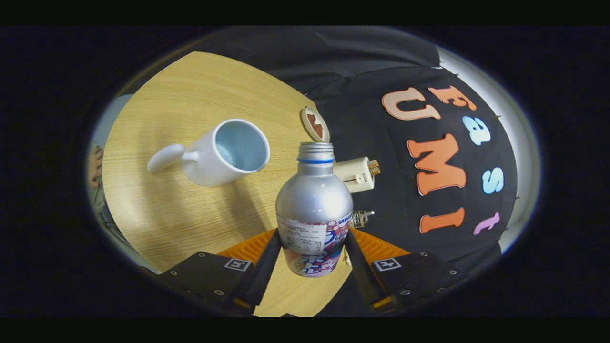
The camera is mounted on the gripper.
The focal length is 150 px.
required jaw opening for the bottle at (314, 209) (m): 0.062
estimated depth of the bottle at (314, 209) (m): 0.106
